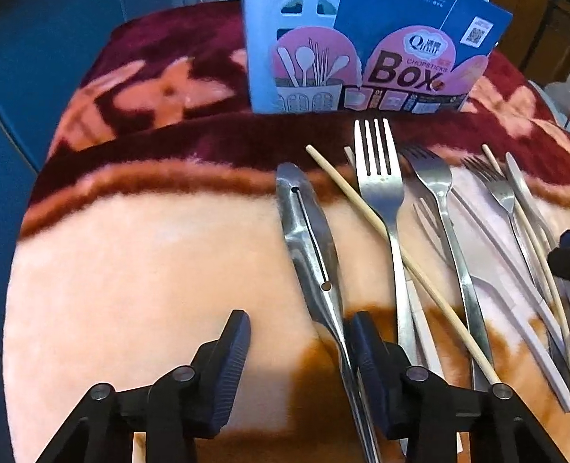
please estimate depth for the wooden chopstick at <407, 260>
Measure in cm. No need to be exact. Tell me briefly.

13 centimetres, roughly.

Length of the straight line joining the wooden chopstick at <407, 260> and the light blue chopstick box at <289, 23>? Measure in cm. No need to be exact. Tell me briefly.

roughly 14 centimetres

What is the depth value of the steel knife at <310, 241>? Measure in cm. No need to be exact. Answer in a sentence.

The steel knife at <310, 241> sits about 13 centimetres away.

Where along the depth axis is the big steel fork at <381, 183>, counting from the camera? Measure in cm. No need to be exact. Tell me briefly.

Around 14 centimetres.

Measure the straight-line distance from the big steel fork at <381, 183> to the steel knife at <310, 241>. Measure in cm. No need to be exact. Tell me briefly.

Straight line: 5 centimetres.

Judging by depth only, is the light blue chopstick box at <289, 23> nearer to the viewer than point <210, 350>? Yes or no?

no

